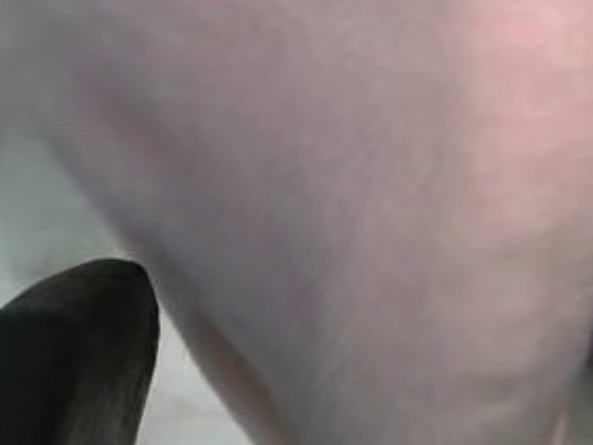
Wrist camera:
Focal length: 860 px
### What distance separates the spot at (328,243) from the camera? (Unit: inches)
Roughly 3.1 in from the viewpoint.

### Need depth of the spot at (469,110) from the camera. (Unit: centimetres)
It's about 7.2 cm away.

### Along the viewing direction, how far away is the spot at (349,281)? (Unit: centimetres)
7.8 cm, roughly.

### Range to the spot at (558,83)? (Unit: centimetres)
It's about 7.5 cm away.

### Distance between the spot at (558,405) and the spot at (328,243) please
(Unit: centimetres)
About 3.3 cm apart.

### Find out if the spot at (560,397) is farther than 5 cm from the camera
Yes

